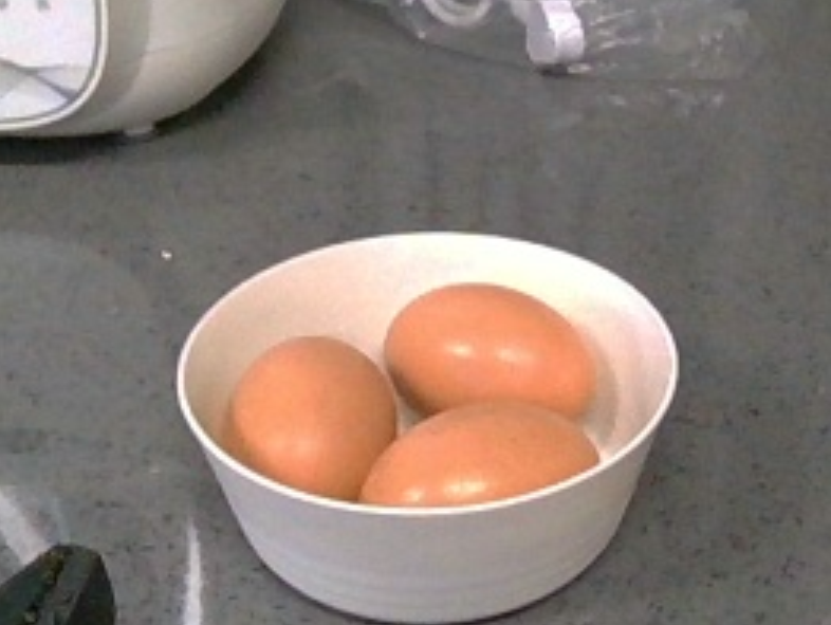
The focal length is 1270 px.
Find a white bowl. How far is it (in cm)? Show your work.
Position in the image: (483, 559)
Edges: (191, 428), (654, 428)
Size in the image = 654 - 191 = 463 px
Real size ≈ 10.7 cm
Distance from the camera = focal length * real size / size in the image = 1270 * 10.7 / 463 = 29.3 cm
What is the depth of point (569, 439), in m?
0.287
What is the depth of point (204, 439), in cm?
27.1
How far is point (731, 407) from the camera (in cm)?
36.3
